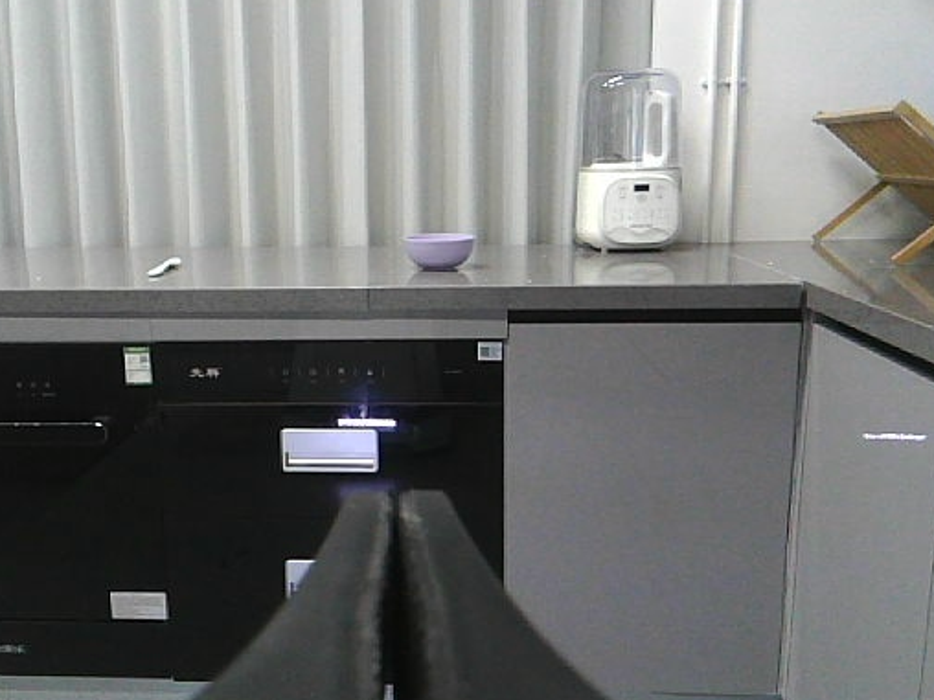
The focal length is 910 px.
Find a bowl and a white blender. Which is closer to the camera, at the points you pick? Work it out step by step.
Bowl: pixel (438, 250), depth ≈ 159.6 cm
White blender: pixel (629, 175), depth ≈ 180.4 cm
Depths: 159.6 < 180.4
Closer to the camera: bowl
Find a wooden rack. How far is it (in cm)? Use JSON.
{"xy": [911, 157], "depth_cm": 166.3}
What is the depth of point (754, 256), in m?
1.76
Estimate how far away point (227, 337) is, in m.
1.49
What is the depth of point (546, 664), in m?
0.08
